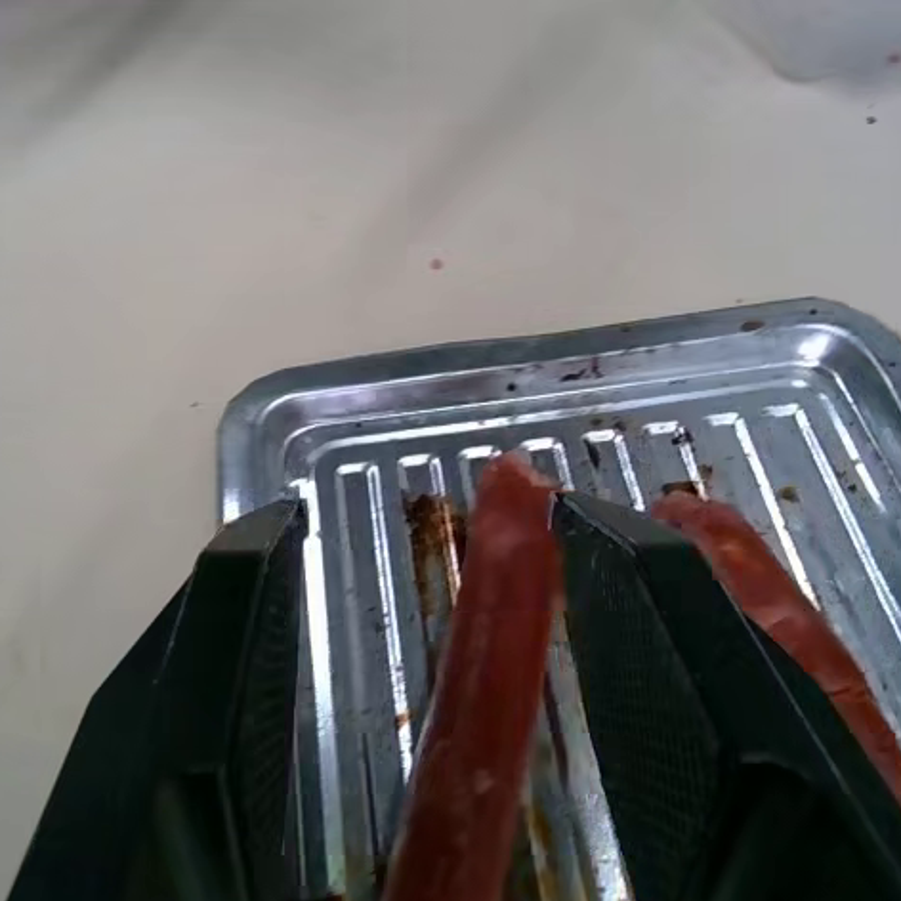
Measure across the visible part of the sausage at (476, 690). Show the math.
Actual span ≈ 1.6 cm
Edges: (438, 683), (539, 704)
Apparent span = √((539 - 438)² + (704 - 683)²) = 103 px
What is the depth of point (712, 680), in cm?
6.1
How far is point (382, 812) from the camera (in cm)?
12.3
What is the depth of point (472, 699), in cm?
11.6
